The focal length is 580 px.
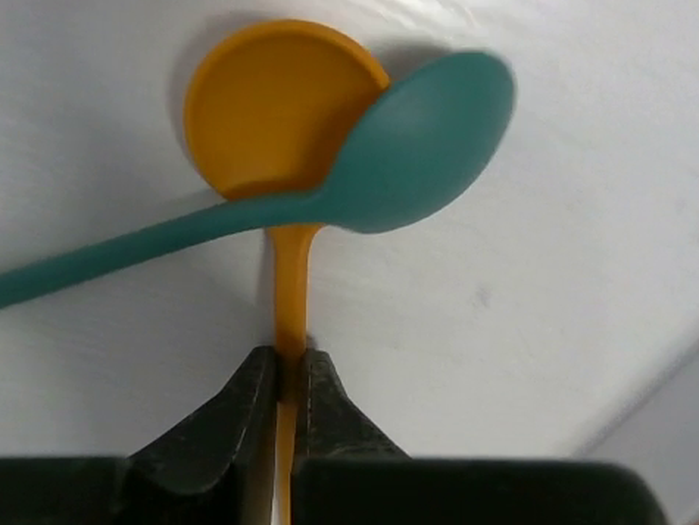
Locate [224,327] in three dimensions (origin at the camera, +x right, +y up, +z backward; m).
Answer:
(-0.031, -0.016, -0.141)

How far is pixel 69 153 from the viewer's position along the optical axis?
0.113 meters

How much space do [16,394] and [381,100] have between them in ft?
0.364

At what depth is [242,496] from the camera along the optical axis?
0.059 metres

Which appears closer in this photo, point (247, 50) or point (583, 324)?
point (247, 50)

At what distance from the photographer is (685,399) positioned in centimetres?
17.5

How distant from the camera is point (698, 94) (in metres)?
0.143

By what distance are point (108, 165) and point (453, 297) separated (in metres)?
0.091

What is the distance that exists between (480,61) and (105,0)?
0.071m

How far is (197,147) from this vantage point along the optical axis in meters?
0.115

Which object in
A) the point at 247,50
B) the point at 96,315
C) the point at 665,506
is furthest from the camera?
the point at 665,506

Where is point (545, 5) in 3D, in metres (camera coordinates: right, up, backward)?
(0.040, 0.053, -0.124)

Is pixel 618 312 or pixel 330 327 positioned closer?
pixel 330 327

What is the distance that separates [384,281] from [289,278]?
1.06 inches

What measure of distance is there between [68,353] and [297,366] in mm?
57

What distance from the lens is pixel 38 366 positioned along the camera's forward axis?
13.3 cm

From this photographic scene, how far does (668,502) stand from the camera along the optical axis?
0.538 ft

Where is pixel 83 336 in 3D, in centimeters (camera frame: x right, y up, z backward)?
(-6.3, -1.7, -13.3)

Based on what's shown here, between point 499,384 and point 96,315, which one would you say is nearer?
point 96,315

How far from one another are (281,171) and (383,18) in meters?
0.036

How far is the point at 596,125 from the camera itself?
0.141m

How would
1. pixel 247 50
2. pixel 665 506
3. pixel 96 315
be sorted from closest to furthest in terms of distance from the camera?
pixel 247 50 → pixel 96 315 → pixel 665 506

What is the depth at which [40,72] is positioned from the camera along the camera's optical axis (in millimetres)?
106
